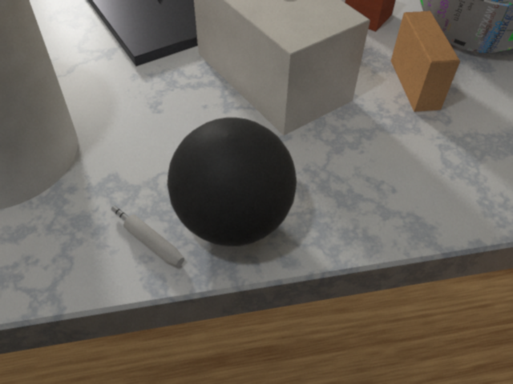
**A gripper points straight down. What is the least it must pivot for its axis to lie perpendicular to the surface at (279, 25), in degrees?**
0

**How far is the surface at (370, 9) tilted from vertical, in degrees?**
0

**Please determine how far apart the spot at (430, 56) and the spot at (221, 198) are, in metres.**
0.169

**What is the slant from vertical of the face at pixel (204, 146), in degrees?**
67

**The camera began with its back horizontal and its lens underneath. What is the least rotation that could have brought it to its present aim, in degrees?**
39

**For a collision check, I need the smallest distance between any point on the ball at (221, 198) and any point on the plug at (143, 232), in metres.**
0.013

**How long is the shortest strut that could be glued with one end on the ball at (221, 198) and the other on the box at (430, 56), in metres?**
0.113

